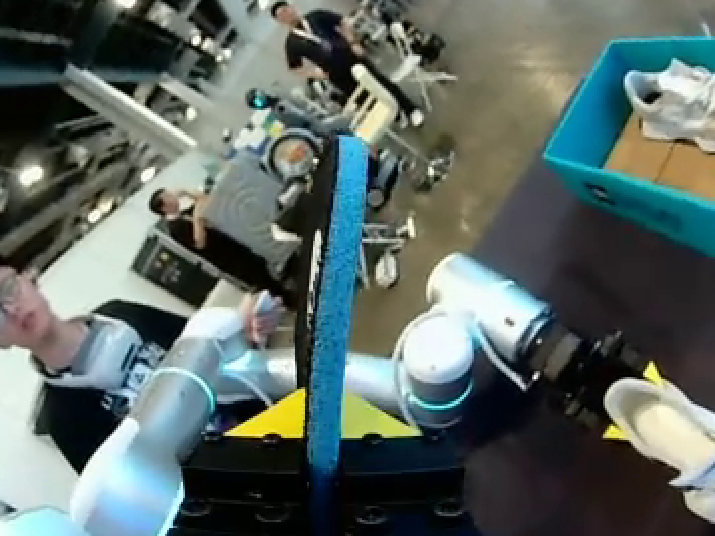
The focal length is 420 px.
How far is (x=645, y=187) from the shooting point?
464 mm

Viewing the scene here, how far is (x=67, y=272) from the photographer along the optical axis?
3928 millimetres

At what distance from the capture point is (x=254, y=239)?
330.1cm

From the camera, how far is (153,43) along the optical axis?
618.2 centimetres

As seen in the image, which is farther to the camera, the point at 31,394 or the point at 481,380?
the point at 31,394

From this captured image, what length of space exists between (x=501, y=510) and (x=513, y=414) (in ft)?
0.545

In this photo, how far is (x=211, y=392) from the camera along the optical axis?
554mm

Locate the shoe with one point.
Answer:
(711,446)

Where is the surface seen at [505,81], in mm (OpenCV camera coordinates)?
(1158, -1404, 2883)

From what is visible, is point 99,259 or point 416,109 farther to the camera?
point 99,259

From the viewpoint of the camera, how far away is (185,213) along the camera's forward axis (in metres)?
3.366

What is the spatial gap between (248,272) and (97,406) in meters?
3.028

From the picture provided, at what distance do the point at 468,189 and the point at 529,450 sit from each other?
2.243 meters

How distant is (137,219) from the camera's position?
210.08 inches

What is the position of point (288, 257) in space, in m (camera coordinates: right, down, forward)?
(-0.560, -0.079, 3.401)

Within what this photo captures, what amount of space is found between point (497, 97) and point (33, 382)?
426.7 centimetres

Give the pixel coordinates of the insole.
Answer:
(334, 265)

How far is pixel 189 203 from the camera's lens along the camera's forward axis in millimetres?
3385

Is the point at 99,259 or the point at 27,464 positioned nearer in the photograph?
the point at 27,464
